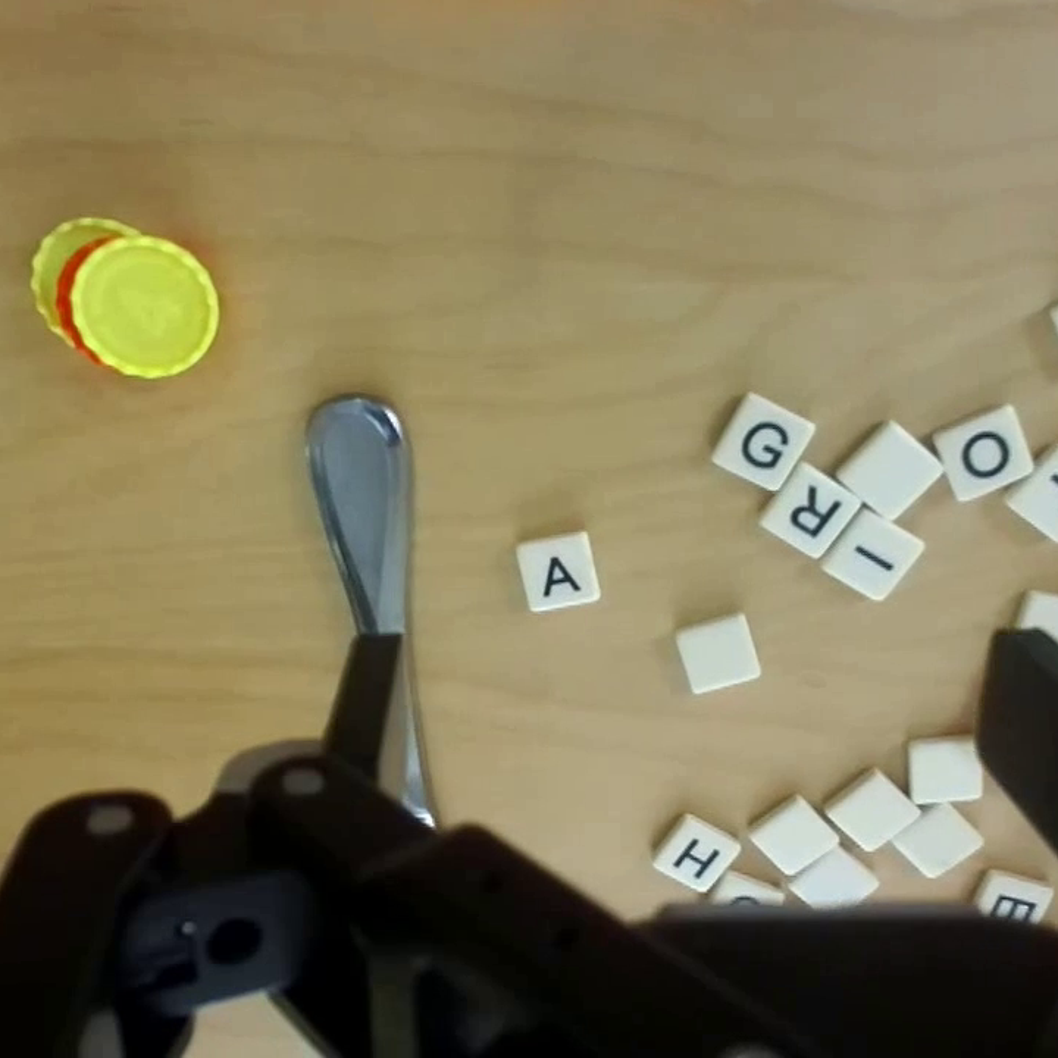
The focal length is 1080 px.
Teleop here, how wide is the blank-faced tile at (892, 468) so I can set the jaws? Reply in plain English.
The blank-faced tile at (892, 468) measures 1.9 cm across.
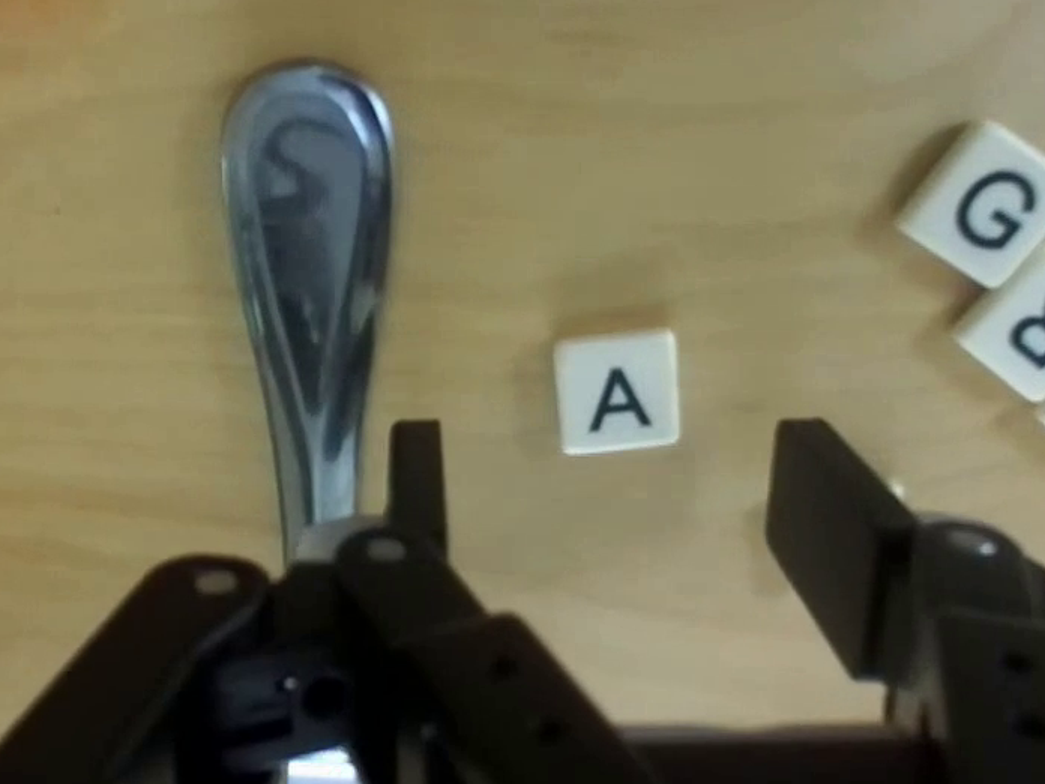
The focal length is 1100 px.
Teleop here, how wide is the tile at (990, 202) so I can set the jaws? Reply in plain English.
The tile at (990, 202) measures 2.0 cm across.
